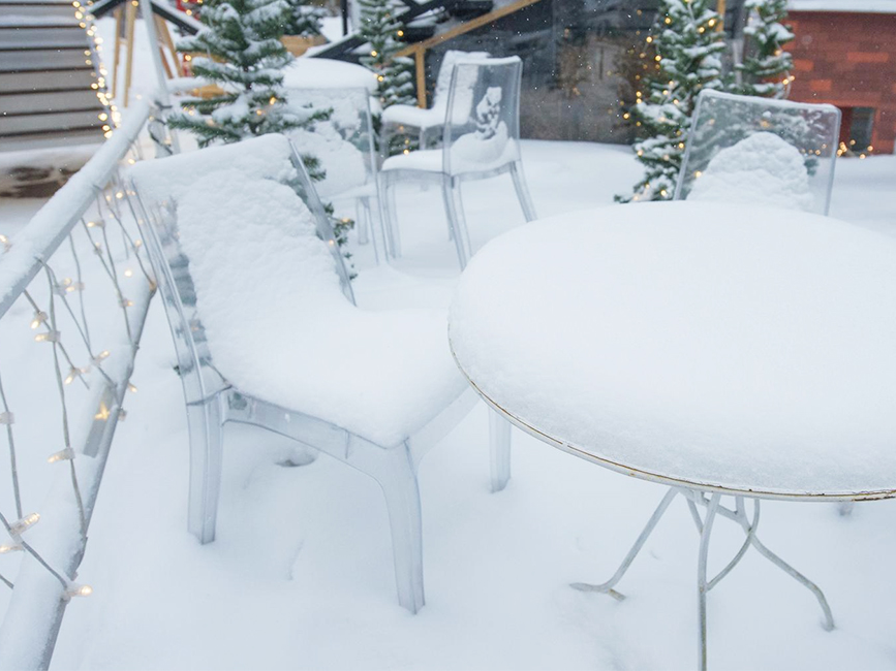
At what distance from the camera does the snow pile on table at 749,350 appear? 0.91 metres.
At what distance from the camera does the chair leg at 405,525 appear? 1.22 metres.
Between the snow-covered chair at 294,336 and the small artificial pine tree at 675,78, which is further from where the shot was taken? The small artificial pine tree.
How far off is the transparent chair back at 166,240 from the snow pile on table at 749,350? 0.95 metres.
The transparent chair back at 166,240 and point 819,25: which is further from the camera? Point 819,25.
